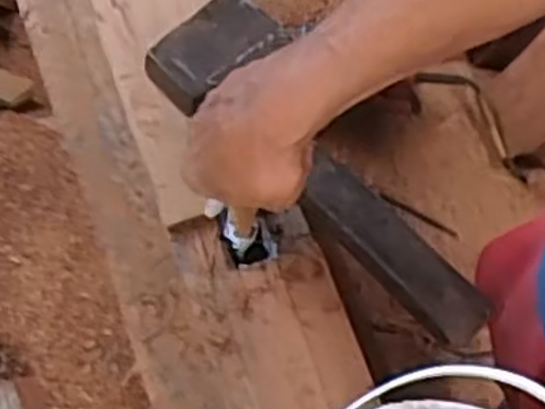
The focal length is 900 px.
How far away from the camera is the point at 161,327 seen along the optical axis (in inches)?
27.36

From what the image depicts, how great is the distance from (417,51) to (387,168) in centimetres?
92.4

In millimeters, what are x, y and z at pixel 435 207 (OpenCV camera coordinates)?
(242, 5, 1353)

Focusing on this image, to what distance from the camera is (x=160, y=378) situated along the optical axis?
685 millimetres

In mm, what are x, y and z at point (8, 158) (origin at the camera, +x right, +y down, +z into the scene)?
(-311, -54, 1049)

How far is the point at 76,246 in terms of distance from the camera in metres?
0.95

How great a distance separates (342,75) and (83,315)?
20.47 inches

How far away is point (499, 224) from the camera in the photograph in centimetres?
131.4

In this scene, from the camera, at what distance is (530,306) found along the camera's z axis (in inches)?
29.63

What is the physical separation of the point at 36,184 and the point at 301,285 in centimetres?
46.9

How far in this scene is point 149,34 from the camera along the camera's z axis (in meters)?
0.72

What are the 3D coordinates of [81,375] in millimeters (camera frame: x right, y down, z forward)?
(-191, 170, 894)

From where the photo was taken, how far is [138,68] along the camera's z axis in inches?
27.58

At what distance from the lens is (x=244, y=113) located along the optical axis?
511 millimetres

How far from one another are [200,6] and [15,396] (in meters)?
0.42

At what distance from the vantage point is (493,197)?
4.299 feet

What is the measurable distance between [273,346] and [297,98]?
0.22 metres

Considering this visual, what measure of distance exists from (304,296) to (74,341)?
34.6 centimetres
